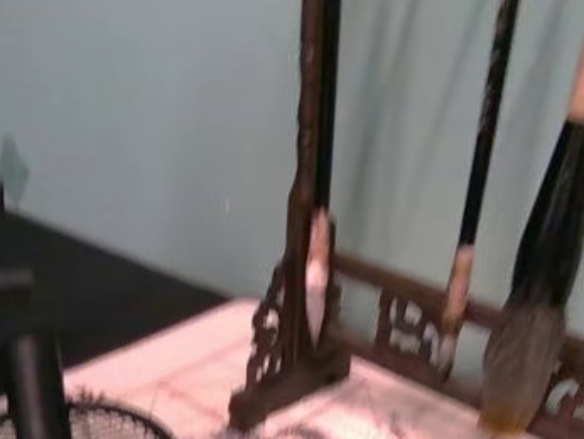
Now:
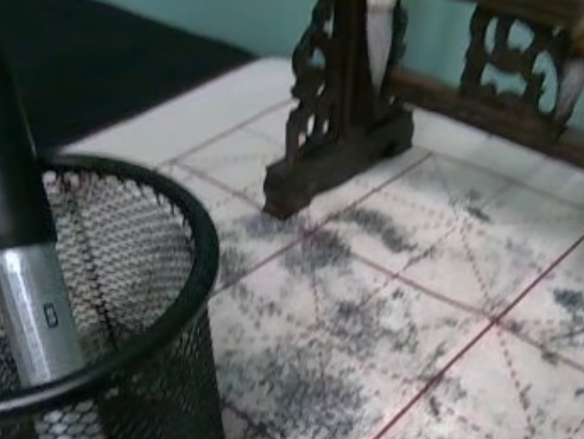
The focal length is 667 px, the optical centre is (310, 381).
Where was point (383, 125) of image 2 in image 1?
[325, 360]
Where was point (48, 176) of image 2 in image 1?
[71, 411]
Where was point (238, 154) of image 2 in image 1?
[210, 379]
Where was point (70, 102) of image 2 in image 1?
[79, 332]
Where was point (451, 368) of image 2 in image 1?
out of view
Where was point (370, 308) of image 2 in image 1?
out of view
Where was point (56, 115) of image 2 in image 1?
[68, 343]
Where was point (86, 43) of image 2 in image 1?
[96, 283]
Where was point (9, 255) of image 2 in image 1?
out of view
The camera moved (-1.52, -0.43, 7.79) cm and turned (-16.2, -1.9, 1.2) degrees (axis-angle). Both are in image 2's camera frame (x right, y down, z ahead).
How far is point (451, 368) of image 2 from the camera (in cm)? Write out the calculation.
In image 1: out of view, so can't triangulate
Depth ≈ 25.1 cm
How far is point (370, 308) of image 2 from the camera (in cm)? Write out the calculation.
In image 1: out of view, so can't triangulate
Depth ≈ 27.5 cm
